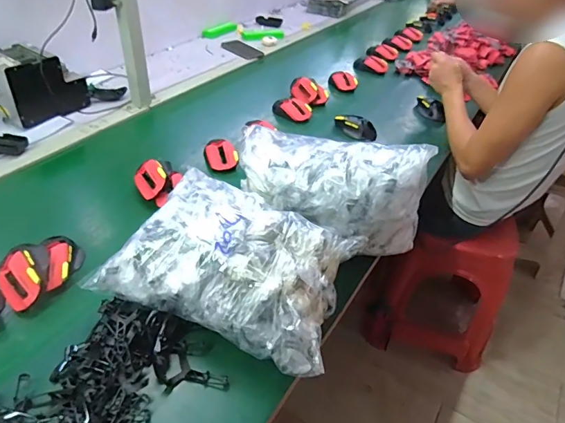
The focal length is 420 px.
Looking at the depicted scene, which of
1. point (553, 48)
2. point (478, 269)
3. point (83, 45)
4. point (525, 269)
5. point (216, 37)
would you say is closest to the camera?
point (553, 48)

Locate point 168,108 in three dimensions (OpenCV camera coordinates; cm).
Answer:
(-30.1, -27.3, 109.3)

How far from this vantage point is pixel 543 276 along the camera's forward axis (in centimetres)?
163.3

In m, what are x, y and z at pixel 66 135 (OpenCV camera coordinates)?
(-0.490, -0.172, 0.935)

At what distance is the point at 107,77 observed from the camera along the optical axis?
1163mm

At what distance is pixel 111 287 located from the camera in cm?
55.9

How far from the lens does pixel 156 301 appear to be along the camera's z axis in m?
0.557

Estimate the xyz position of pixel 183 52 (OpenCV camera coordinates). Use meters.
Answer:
(-0.333, -0.531, 1.389)

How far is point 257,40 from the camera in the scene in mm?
1456

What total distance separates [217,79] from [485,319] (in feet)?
3.480

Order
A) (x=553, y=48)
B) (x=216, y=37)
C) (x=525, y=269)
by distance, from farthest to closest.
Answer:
1. (x=525, y=269)
2. (x=216, y=37)
3. (x=553, y=48)

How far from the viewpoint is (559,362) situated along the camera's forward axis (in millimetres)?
1381

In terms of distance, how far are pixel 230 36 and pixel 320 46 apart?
38.1 centimetres

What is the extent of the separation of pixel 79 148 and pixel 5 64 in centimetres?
21.8

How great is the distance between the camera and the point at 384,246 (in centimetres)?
70.8

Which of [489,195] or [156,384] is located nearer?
[156,384]

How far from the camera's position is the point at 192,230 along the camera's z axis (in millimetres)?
548

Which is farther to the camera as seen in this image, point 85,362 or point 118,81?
point 118,81

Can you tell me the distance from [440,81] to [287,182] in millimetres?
636

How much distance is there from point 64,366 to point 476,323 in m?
1.132

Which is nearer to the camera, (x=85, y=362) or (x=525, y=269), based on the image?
(x=85, y=362)

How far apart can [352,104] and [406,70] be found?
29.1 cm

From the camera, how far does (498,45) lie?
4.940 ft
